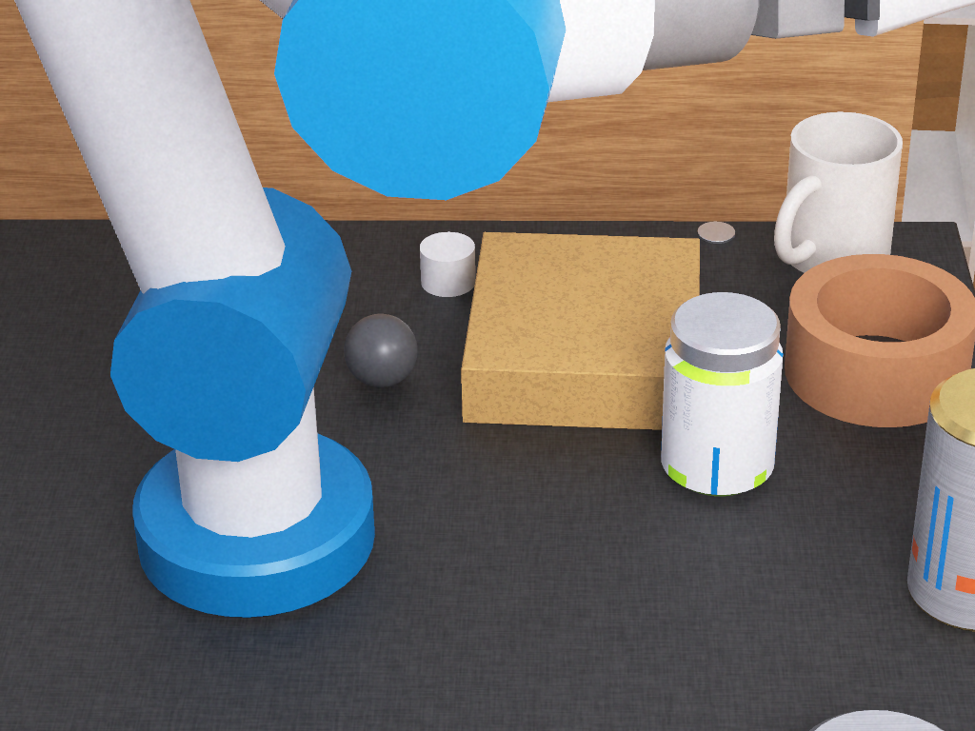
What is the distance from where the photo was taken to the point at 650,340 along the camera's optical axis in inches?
48.44

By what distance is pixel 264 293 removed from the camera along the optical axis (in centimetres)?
101.6

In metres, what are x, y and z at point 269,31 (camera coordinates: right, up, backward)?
(-0.163, 0.249, -1.618)

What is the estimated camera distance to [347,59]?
0.74 m

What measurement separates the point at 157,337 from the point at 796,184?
458 millimetres

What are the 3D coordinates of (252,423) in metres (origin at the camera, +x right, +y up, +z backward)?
(-0.112, -0.028, -1.036)

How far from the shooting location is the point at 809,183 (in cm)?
130.4

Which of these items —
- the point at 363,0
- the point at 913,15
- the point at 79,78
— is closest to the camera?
the point at 363,0

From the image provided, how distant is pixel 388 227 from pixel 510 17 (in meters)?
0.69

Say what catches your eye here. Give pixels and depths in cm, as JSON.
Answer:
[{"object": "coin", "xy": [716, 232], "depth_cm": 139.1}, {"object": "ball", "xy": [380, 350], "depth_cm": 123.5}]

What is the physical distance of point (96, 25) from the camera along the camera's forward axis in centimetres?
94.2

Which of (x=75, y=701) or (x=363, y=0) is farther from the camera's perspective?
(x=75, y=701)

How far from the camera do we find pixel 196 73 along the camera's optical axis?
3.206 ft

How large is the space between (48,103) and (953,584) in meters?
0.88

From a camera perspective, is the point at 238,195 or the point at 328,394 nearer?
the point at 238,195

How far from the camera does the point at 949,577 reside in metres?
1.07

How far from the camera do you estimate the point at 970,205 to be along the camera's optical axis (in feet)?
7.84

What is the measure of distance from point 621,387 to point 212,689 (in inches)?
11.63
